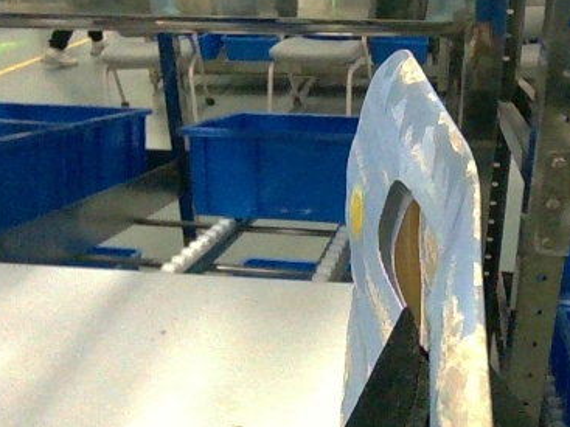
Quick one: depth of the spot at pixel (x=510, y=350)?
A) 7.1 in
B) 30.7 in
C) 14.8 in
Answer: B)
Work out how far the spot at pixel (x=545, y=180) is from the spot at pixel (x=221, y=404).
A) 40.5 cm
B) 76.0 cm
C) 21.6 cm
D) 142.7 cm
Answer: A)
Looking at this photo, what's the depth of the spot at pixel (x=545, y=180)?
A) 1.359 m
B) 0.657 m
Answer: B)
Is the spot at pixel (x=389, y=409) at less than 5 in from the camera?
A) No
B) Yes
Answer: B)
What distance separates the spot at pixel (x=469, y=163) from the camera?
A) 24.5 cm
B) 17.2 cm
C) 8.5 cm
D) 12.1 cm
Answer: C)
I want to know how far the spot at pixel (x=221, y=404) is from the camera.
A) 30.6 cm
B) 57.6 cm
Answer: B)
